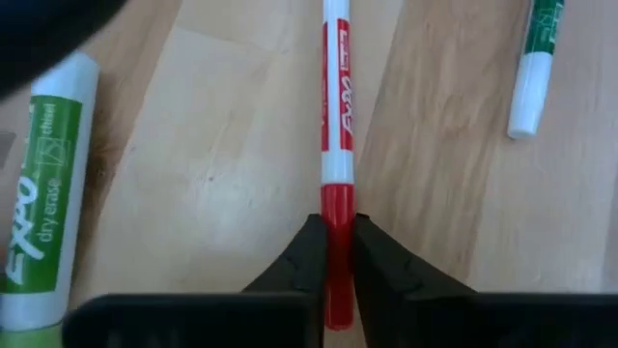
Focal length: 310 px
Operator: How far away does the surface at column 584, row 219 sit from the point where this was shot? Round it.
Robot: 10 cm
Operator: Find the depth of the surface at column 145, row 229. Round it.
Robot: 11 cm
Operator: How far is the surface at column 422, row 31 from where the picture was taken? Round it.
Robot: 11 cm
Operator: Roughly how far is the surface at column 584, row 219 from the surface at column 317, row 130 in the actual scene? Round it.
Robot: 9 cm
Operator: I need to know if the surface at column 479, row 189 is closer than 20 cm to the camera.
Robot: yep
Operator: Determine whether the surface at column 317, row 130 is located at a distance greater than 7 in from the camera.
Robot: nope
